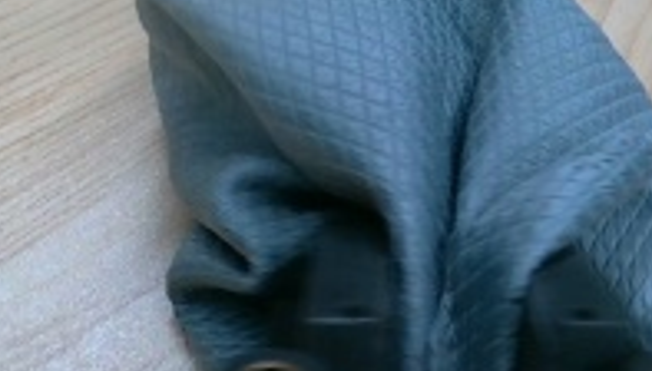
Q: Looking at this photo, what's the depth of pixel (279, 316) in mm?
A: 93
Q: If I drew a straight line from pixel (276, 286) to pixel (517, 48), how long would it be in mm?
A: 46
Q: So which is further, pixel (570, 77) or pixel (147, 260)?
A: pixel (147, 260)
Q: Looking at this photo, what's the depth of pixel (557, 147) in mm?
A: 92
